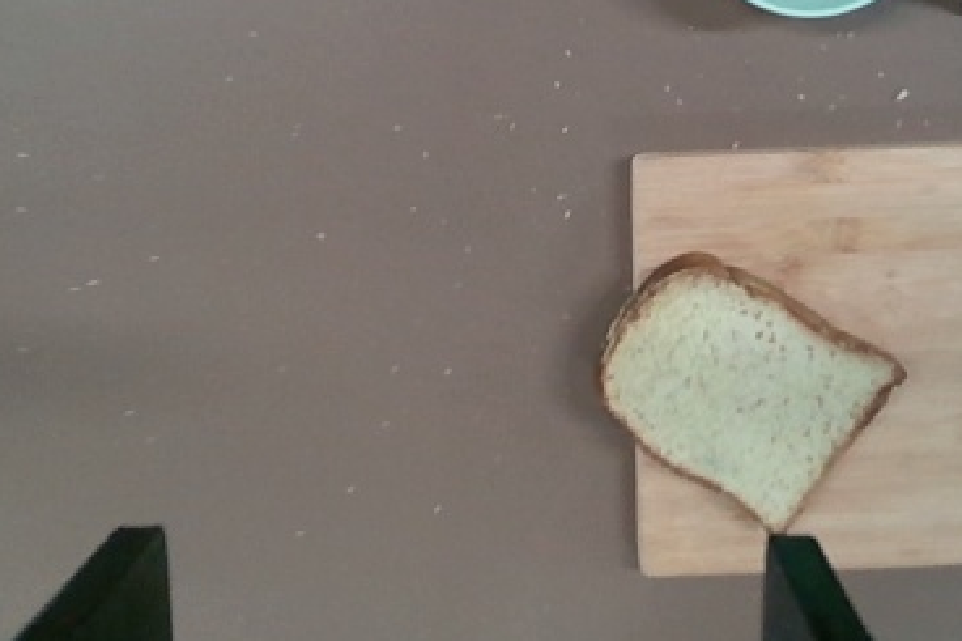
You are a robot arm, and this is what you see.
For the bread slice at 735,383, the width is 14 centimeters.
Along the camera's viewing axis, the cutting board is 53 centimeters out.
The picture puts the bread slice at 735,383 at a depth of 53 centimeters.
Going straight from the cutting board at 905,244 to the bread slice at 735,383 covers 11 centimeters.
